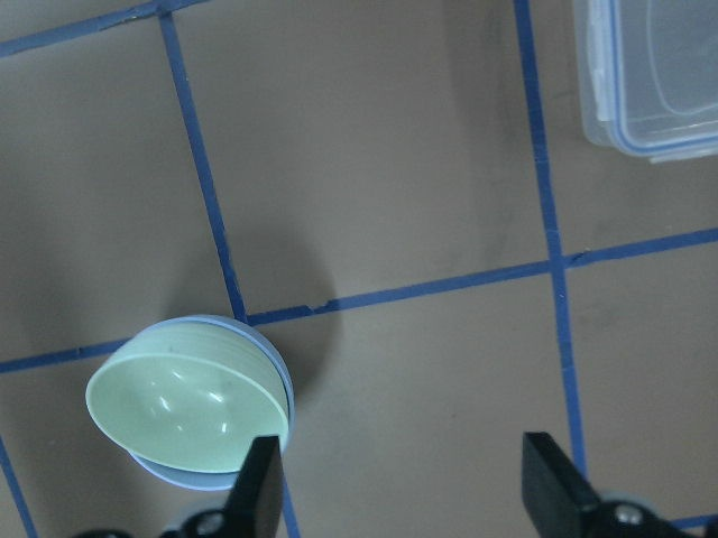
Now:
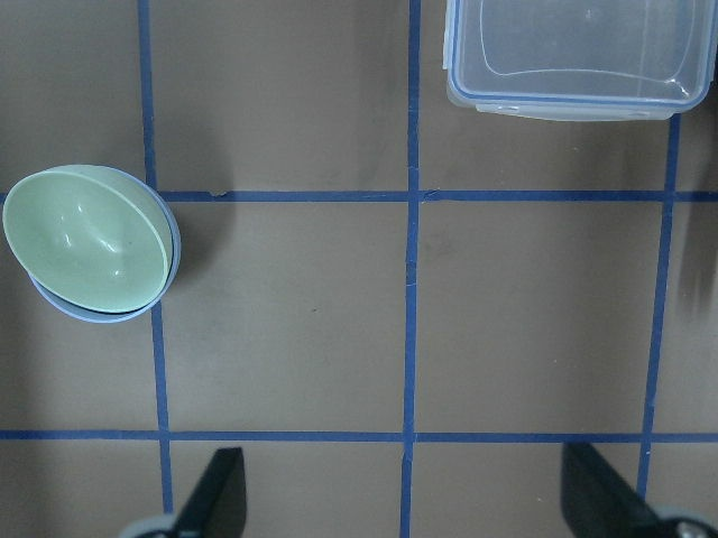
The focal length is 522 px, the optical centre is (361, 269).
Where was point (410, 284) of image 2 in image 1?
[567, 368]
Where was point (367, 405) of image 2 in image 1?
hidden
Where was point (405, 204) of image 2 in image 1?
[547, 276]
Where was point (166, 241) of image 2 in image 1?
[281, 394]
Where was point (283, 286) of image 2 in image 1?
[413, 396]
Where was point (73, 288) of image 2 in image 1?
[178, 452]
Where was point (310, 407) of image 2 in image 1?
[468, 523]
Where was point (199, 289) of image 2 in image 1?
[315, 415]
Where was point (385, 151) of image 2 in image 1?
[513, 218]
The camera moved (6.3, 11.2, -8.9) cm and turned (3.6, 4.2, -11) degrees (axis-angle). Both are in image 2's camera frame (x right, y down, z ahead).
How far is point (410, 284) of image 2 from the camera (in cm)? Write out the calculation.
Match in image 1: (567, 368)
Lens distortion: small
With the camera's turn undone = (567, 368) rotated by (-3.6, -4.2, 11) degrees = (502, 433)
Disparity in y = 433 - 284 = 149 px
Pixels from centre = 433 - 269 = 164 px
Depth = (focal length × move down - pixels from centre × move ahead) / disparity = (522 × 11.2 - 164 × (-8.9)) / 149 = (5846.4 - (-1459.6)) / 149 = 7306 / 149 = 49.0 cm
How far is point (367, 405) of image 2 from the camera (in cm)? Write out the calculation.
Match in image 1: hidden, so can't triangulate
Depth by eye ≈ 51.0 cm
